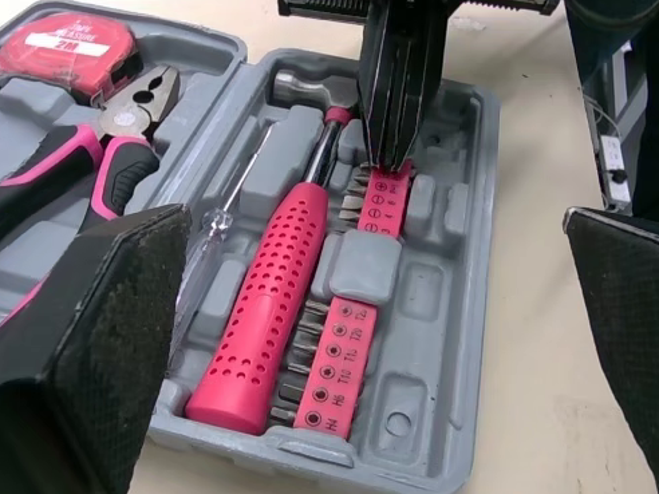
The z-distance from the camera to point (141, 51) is 28 cm.
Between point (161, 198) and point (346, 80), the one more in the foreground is point (161, 198).
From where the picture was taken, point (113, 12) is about 28 cm away.
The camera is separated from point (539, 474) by 16 cm.
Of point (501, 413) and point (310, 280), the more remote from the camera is point (310, 280).
